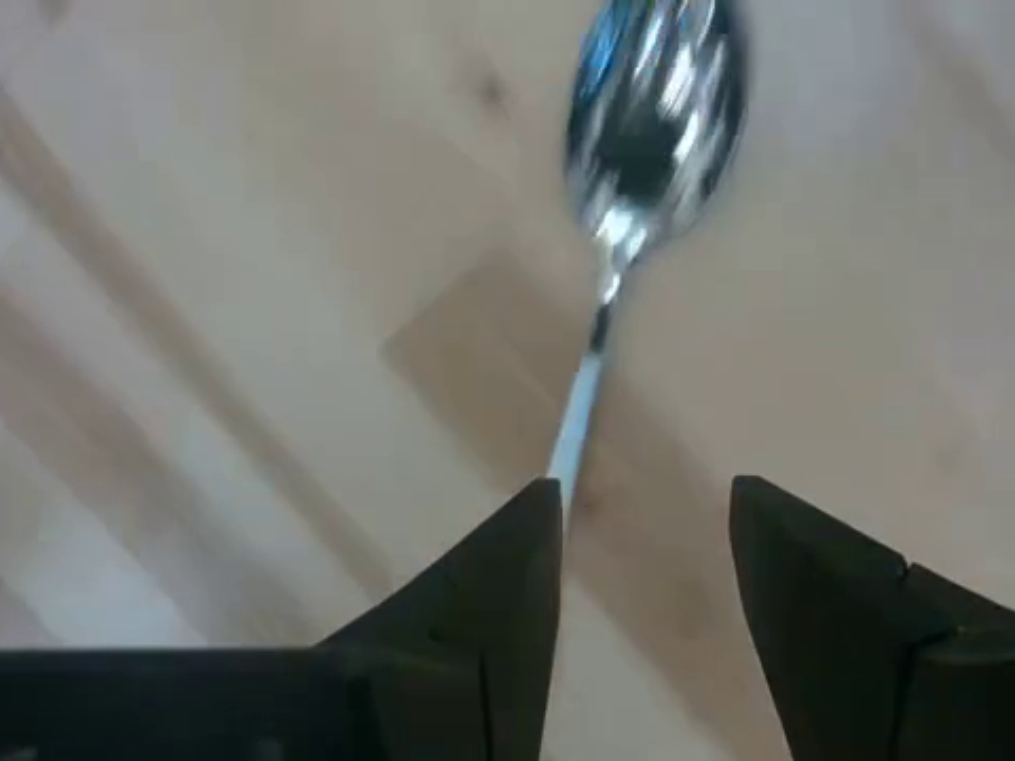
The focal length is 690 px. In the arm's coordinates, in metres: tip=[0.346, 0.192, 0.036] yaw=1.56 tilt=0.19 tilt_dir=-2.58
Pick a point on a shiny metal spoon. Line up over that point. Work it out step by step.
Shiny metal spoon: at (656, 113)
Where the gripper would land: (650, 422)
Error right in the picture ≈ -0.001 m
Error up in the picture ≈ 0.067 m
Picture right, in the arm's axes = (cos(yaw), sin(yaw)) = (cos(1.56), sin(1.56)) = (0.011, 1.000)
Picture up, in the arm's axes = (-sin(yaw), cos(yaw)) = (-1.000, 0.011)
Move = error right × picture right + error up × picture up = -0.001 × (0.011, 1.000) + 0.067 × (-1.000, 0.011) = (-0.067, 0.000) m
Goal = tip + move = (0.346, 0.192) + (-0.067, 0.000) = (0.279, 0.192) m
Distance to move = √((-0.067)² + 0.000²) = 0.067 m
Lined up already (within 0.02 m)? 0.067 ≥ 0.02, so no
